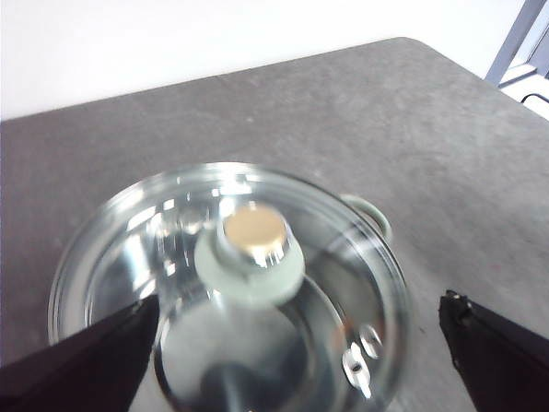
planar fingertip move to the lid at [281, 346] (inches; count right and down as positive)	(-0.8, +7.3)
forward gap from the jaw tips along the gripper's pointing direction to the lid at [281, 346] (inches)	8.9
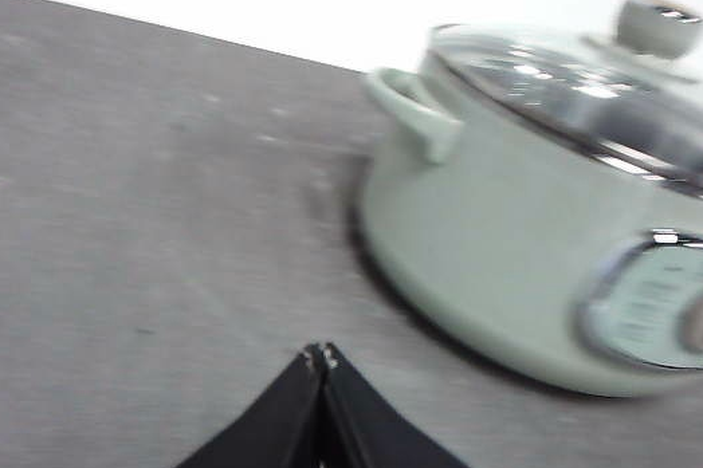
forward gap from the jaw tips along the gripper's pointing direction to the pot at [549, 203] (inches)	6.1
